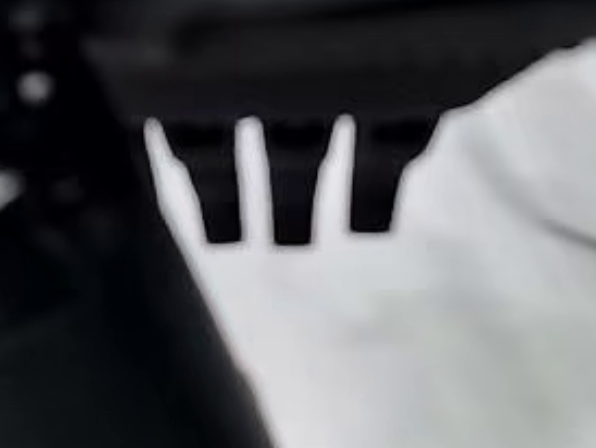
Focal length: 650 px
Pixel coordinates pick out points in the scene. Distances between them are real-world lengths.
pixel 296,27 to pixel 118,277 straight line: 2.9 cm
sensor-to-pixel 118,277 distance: 6.4 cm
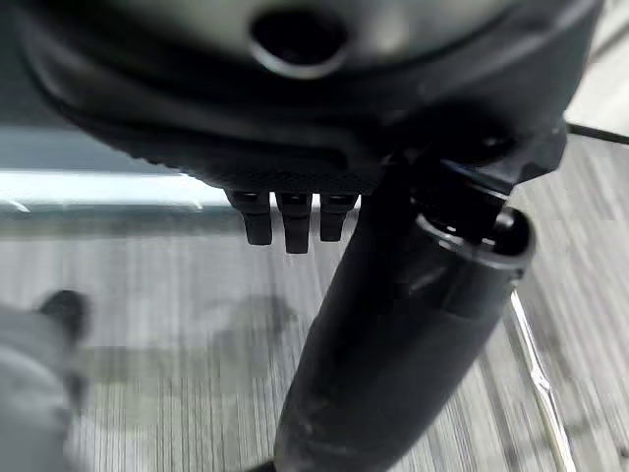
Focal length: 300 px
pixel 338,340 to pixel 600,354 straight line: 113.9 cm
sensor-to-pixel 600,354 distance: 85.9 cm
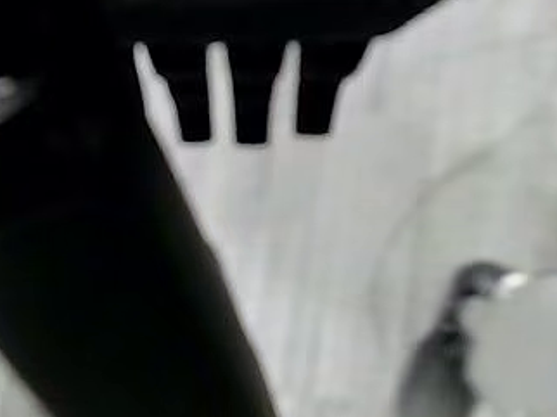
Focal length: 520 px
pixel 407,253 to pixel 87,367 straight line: 54.4 cm
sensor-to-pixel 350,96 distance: 64.5 cm
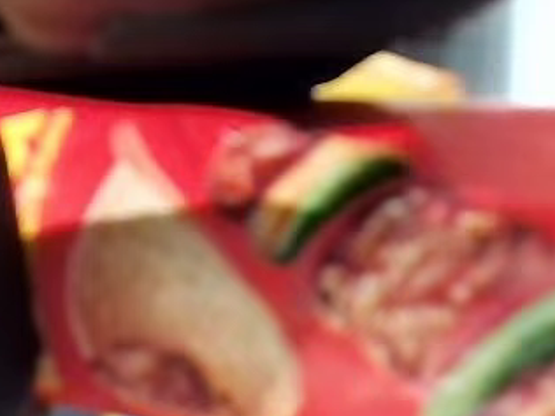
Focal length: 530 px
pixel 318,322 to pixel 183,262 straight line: 2.2 cm
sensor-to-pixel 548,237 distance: 8.0 cm
